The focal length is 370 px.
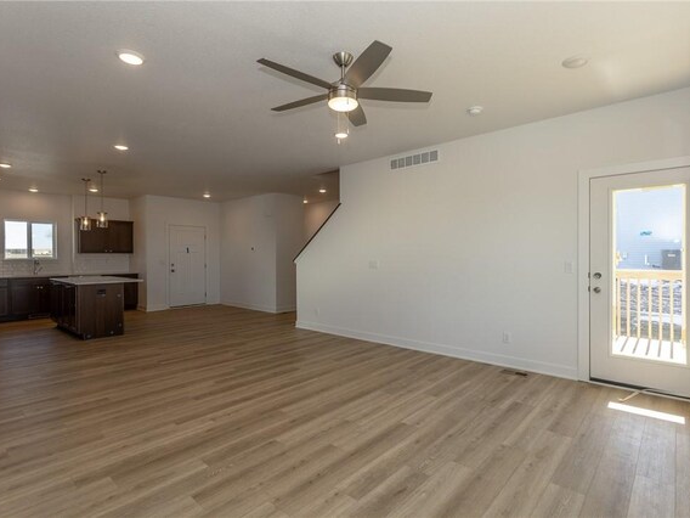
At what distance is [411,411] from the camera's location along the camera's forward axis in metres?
3.19

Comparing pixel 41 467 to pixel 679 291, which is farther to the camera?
pixel 679 291

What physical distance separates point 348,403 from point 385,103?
2895 millimetres

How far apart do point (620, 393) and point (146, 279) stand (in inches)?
364

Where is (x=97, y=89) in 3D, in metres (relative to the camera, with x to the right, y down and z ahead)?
(-2.19, -1.51, 3.39)

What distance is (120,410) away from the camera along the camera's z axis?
329cm

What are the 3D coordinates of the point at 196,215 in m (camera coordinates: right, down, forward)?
(-3.89, -1.13, 9.92)

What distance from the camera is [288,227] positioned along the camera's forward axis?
30.0 feet

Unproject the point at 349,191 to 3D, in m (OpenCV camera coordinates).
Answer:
(0.08, -1.13, 6.22)

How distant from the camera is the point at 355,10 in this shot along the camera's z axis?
226 centimetres

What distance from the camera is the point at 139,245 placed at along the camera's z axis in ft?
30.7

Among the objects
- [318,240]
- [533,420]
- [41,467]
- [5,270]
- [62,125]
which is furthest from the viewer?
[5,270]

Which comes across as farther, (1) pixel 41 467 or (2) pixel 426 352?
(2) pixel 426 352

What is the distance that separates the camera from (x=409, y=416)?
3.10 meters

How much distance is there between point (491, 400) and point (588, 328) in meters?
1.41

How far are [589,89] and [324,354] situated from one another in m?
4.16

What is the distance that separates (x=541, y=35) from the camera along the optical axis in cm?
249

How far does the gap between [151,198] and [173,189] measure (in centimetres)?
117

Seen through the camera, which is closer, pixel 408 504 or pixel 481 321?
pixel 408 504

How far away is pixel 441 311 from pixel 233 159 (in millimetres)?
3858

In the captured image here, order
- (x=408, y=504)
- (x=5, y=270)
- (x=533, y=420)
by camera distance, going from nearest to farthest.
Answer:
(x=408, y=504)
(x=533, y=420)
(x=5, y=270)

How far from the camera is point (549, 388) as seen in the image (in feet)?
12.0

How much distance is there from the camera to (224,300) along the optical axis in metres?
10.3
